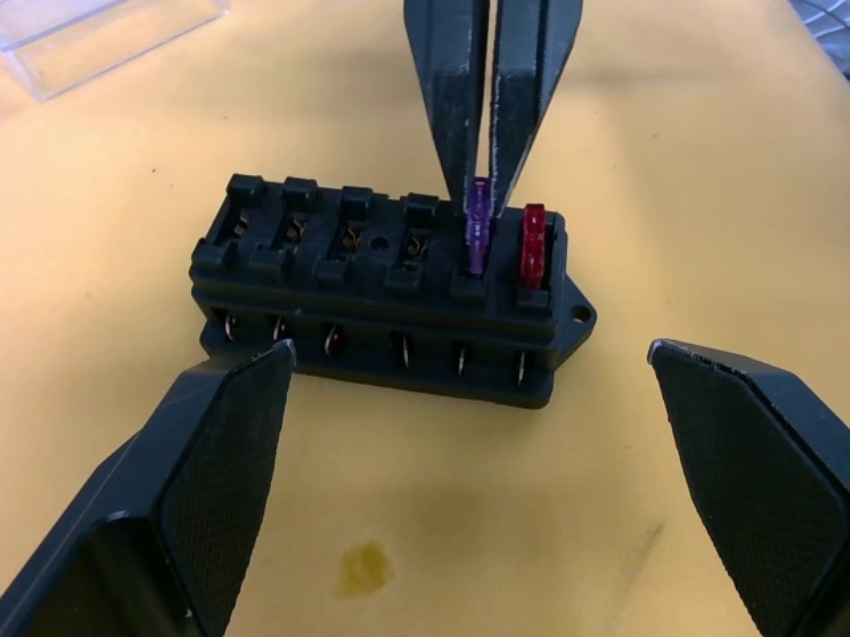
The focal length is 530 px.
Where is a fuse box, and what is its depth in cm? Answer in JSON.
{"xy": [385, 300], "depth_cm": 12.1}
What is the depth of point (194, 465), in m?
0.06
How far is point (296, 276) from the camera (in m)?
0.13
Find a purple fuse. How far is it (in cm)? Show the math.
Pixel: (477, 219)
Edges: (475, 274), (480, 177)
Apparent size = sqrt((480 - 475)^2 + (274 - 177)^2) = 97 px
True size: about 2.1 cm
Depth = focal length * true size / apparent size = 530 * 2.1 / 97 = 11.5 cm
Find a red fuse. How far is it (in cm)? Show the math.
Pixel: (535, 242)
Edges: (533, 203), (533, 288)
Apparent size = 288 - 203 = 85 px
True size: about 2.0 cm
Depth = focal length * true size / apparent size = 530 * 2.0 / 85 = 12.5 cm
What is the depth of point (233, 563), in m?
0.07
